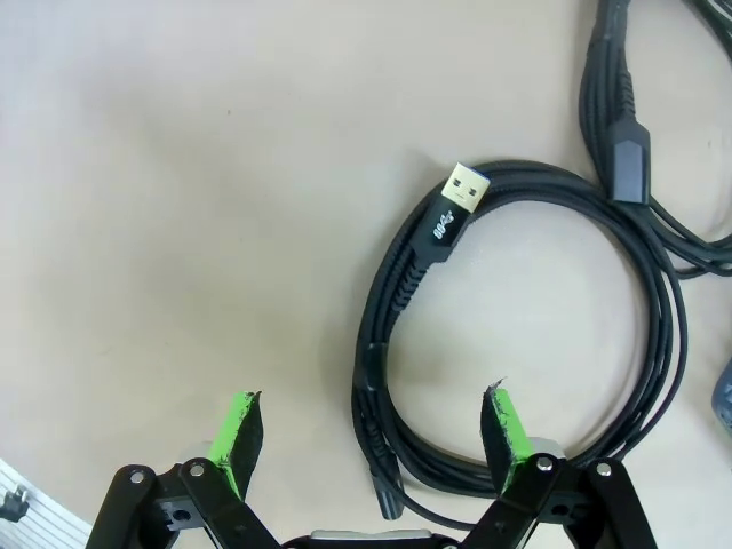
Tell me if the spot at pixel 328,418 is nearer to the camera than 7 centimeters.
No
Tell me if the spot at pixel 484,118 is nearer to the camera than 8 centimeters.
No
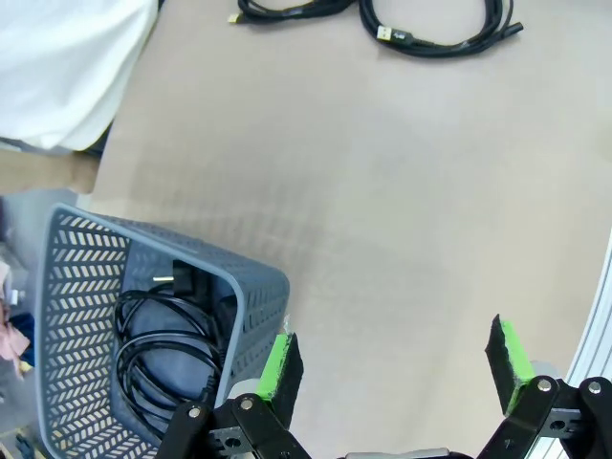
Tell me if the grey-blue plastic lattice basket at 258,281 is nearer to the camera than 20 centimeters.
No
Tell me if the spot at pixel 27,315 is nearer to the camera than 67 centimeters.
No
